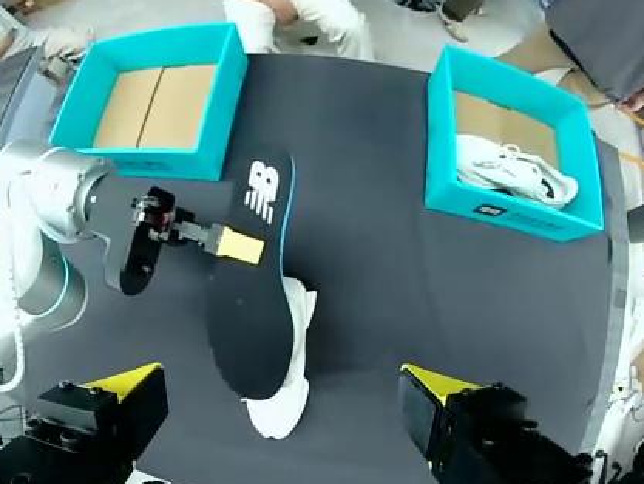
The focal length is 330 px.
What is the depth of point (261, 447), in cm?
54.8
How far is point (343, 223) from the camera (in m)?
0.585
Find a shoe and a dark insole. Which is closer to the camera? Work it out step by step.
Shoe: pixel (487, 164), depth ≈ 49.1 cm
Dark insole: pixel (250, 327), depth ≈ 31.0 cm
Depths: 31.0 < 49.1
Answer: dark insole
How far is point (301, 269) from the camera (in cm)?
58.3
